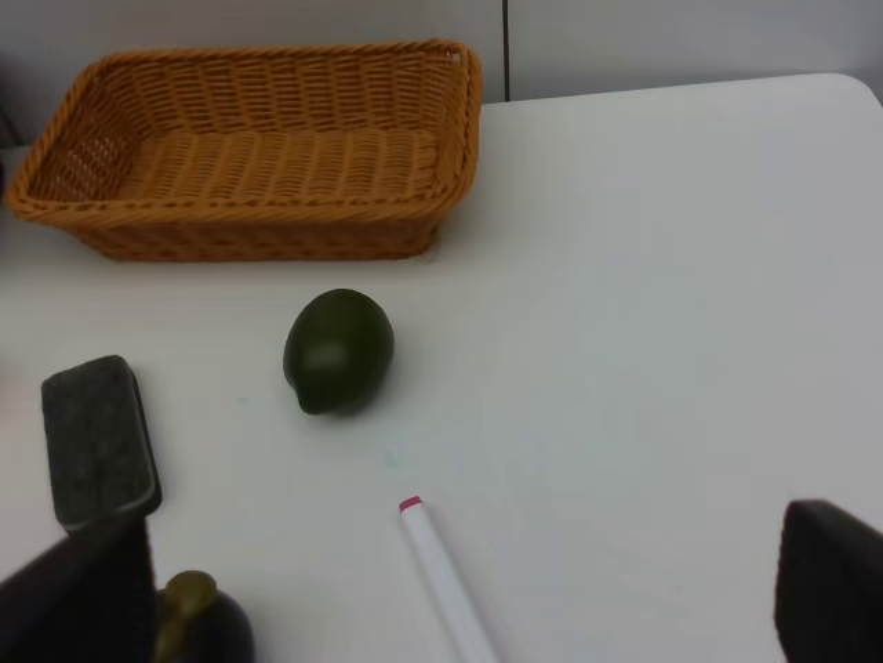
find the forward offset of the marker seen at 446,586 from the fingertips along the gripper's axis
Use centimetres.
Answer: roughly 21.2 cm
